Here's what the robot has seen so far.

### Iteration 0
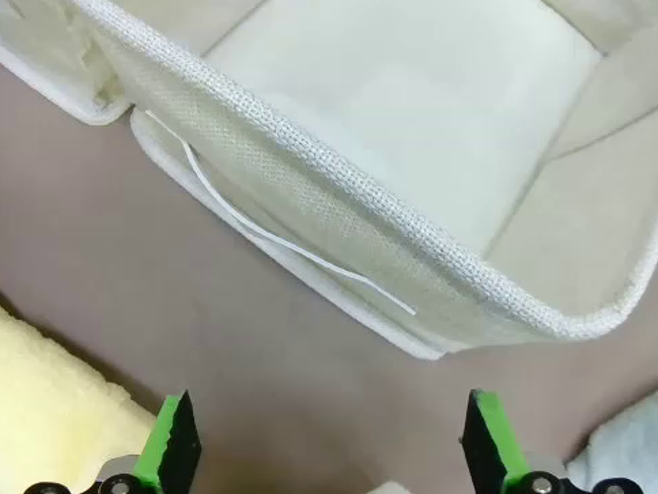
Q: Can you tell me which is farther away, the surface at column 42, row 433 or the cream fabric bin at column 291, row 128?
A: surface at column 42, row 433
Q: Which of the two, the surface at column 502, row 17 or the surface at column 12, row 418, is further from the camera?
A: surface at column 502, row 17
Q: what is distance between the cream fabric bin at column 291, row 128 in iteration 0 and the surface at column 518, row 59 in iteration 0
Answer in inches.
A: 9.7

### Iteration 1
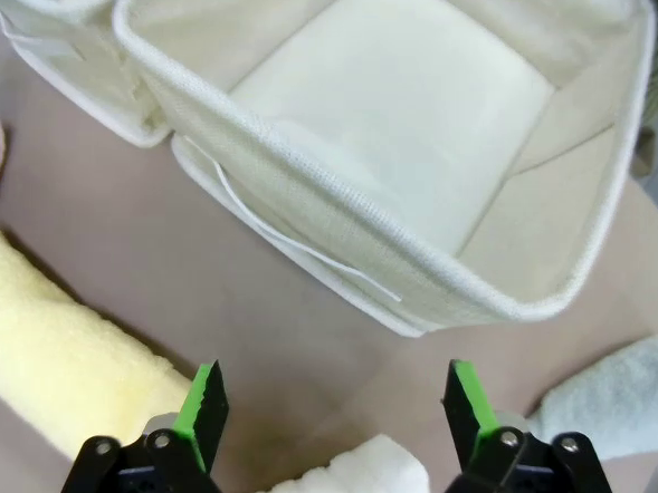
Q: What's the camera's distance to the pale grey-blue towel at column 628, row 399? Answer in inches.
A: 8.3
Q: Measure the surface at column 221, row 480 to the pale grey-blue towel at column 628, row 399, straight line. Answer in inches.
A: 11.1
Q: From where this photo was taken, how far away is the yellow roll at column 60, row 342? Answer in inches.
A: 6.5

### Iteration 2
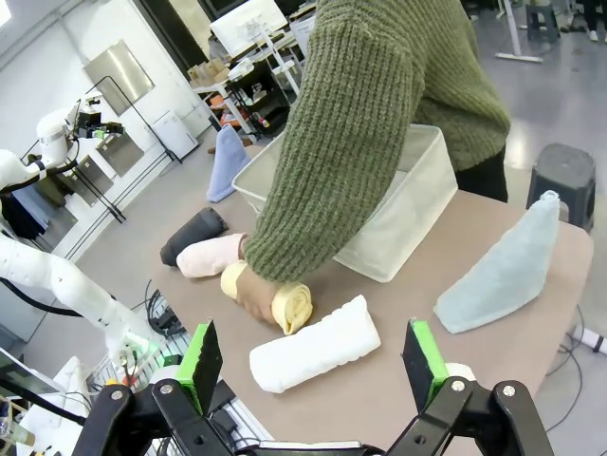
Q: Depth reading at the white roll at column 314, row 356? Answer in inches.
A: 19.8
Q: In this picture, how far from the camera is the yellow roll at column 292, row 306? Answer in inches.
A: 23.2
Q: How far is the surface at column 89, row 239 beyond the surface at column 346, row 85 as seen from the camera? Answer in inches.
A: 133.3
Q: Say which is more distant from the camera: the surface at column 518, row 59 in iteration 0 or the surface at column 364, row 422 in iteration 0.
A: surface at column 518, row 59 in iteration 0

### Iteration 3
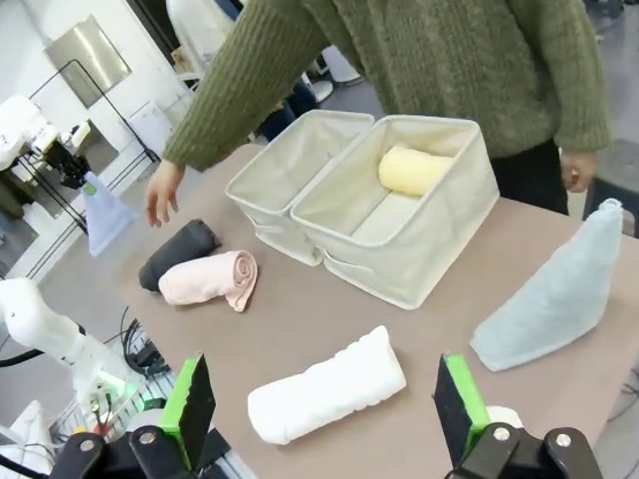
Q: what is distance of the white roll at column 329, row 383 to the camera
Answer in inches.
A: 20.0
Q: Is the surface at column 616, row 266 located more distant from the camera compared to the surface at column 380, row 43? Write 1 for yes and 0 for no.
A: 0
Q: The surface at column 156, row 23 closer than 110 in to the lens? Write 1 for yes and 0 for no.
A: 0

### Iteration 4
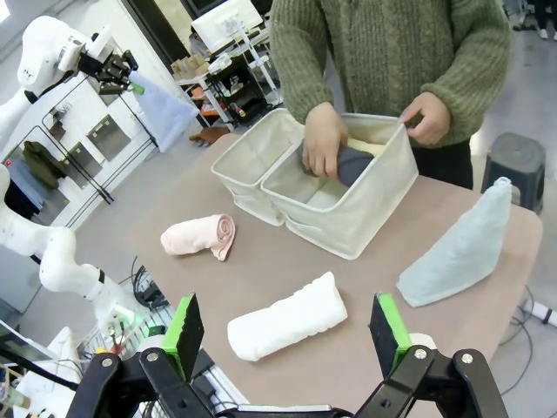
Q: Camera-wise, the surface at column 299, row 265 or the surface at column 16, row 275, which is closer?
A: surface at column 299, row 265
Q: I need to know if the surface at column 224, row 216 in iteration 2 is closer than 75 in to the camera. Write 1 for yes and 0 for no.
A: 1

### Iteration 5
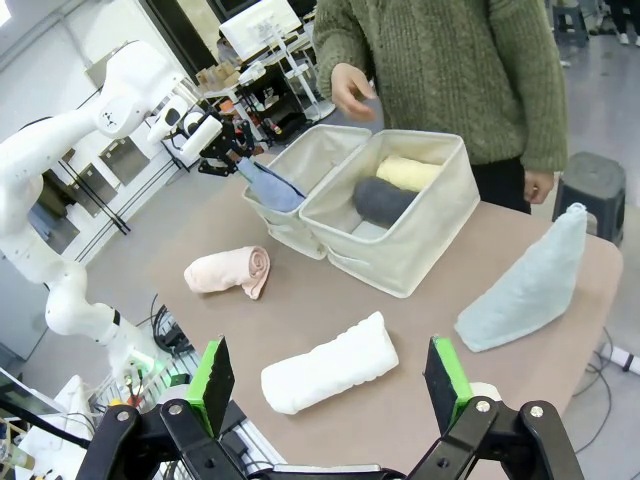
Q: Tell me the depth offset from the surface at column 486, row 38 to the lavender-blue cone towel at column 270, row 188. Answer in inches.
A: 6.6
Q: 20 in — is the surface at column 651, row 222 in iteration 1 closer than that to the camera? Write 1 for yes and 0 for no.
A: 1
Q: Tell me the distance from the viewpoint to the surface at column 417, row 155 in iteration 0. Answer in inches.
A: 10.7
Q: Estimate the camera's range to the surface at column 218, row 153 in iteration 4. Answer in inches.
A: 46.9
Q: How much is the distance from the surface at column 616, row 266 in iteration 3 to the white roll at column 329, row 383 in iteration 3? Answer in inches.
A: 17.2
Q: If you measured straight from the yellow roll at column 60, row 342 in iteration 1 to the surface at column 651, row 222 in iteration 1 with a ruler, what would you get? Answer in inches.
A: 19.2
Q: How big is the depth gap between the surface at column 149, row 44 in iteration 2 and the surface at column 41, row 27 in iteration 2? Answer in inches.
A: 39.5
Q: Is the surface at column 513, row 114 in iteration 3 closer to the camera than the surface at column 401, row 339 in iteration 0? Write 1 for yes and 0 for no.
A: 0
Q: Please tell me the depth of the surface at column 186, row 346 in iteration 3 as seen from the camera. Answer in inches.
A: 30.7
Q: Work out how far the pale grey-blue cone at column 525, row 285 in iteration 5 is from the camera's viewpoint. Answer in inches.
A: 15.9
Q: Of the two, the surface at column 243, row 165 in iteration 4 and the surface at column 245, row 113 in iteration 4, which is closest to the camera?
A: surface at column 243, row 165 in iteration 4
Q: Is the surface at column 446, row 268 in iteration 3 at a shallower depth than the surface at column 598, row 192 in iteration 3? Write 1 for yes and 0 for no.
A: 1
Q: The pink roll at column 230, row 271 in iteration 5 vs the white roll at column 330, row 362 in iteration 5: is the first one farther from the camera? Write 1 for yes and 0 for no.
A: 1
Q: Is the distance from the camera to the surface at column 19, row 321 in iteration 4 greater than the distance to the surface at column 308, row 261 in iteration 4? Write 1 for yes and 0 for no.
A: 1
